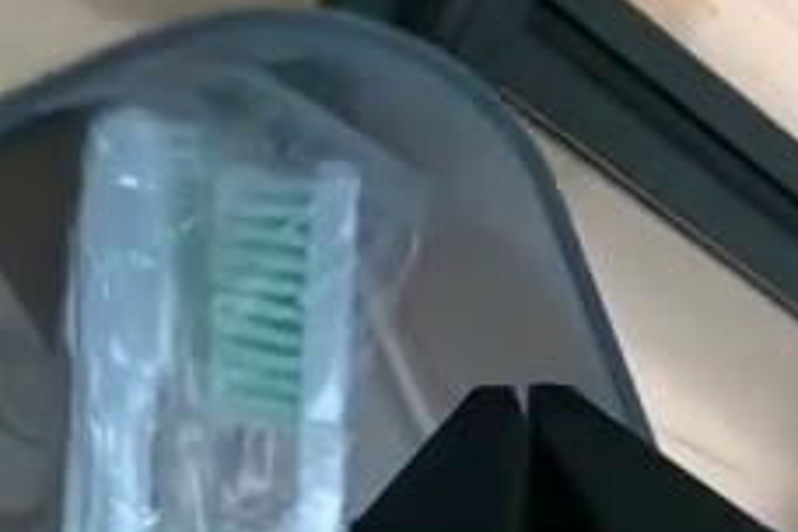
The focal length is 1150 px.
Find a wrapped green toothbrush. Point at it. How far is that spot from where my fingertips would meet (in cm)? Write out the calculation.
Where the fingertips would meet: at (549, 445), depth ≈ 10.9 cm
Wrapped green toothbrush: at (197, 386), depth ≈ 16.7 cm
Forward = object depth - fingertip depth = 16.7 - 10.9 = 5.8 cm
Right of the fingertips ≈ -4.6 cm
Down from the fingertips ≈ 0.1 cm
Distance = √(forward² + right² + down²) = √(5.8² + (-4.6)² + 0.1²) = 7.4 cm
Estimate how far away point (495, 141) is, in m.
0.167
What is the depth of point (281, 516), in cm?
17.2
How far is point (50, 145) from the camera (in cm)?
15.6
